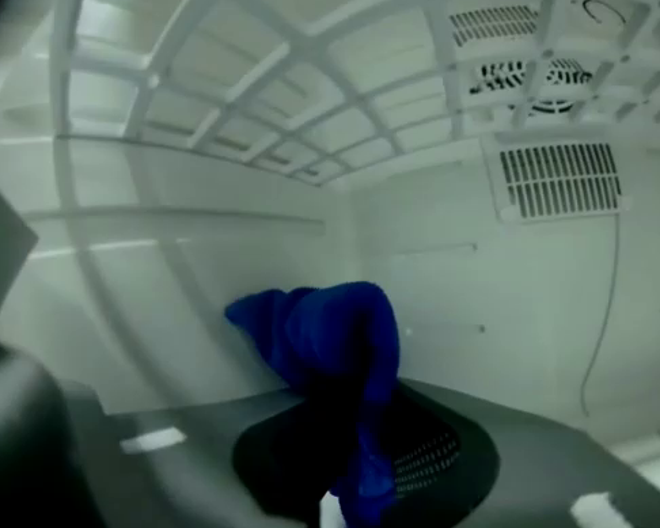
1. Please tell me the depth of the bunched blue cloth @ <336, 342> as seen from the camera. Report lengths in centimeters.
About 8.4 cm
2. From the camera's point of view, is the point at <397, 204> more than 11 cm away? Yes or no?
Yes
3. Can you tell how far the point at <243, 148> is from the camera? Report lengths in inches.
About 4.1 in
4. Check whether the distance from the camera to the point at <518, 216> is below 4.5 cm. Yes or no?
No
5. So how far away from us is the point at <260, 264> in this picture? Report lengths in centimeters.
About 10.9 cm
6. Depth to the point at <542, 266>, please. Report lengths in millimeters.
About 89 mm
